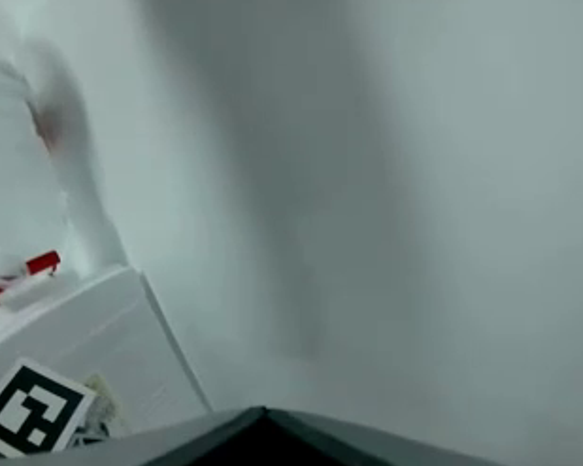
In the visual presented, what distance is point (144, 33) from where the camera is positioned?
0.258 meters

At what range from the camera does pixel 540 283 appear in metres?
0.206

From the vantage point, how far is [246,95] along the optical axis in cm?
24.7

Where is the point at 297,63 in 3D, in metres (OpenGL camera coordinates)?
(0.005, 0.142, -0.225)

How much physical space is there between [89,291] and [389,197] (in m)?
0.345

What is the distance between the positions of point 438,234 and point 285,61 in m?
0.194

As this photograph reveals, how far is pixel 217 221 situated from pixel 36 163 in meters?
0.252

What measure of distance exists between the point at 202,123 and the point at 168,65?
0.245ft

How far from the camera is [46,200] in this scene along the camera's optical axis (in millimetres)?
285

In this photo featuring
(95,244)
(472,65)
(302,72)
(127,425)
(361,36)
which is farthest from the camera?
(95,244)

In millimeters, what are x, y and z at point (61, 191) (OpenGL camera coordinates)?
(-297, 62, -312)

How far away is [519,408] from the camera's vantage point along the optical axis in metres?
0.241

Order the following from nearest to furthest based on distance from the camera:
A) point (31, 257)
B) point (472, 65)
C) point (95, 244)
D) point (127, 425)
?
point (472, 65)
point (31, 257)
point (127, 425)
point (95, 244)

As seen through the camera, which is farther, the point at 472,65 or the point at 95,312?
the point at 95,312

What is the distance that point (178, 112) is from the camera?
0.901 ft

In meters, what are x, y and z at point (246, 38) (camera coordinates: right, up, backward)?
(-0.038, 0.173, -0.231)

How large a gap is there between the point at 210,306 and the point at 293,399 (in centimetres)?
17.2

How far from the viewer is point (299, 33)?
217 mm

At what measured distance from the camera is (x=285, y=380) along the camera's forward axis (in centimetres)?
34.1

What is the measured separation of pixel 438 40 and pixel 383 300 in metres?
0.226

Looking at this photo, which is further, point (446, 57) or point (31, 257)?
point (31, 257)

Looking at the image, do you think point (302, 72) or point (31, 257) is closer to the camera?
point (302, 72)

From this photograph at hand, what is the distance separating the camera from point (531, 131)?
0.180m
